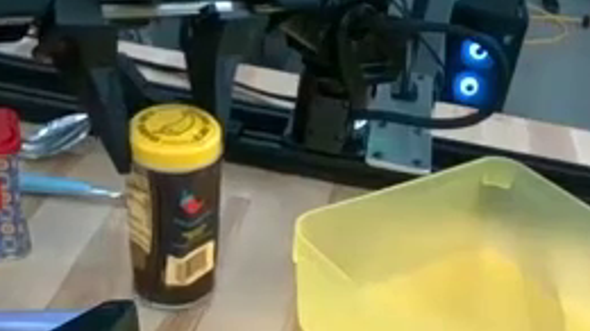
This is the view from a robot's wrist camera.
pixel (284, 232) depth value	50.7 cm
camera-to-pixel (107, 264) distance	45.7 cm
depth at pixel (159, 309)	42.8 cm
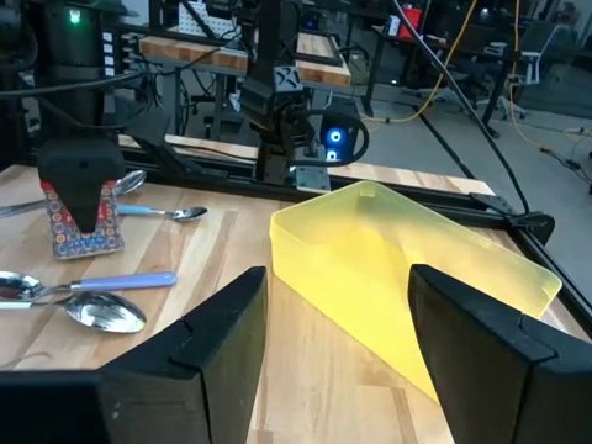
pixel (390, 69) depth value	466.3 cm
camera-to-pixel (365, 58) distance	425.5 cm
depth at pixel (111, 230)	42.9 cm
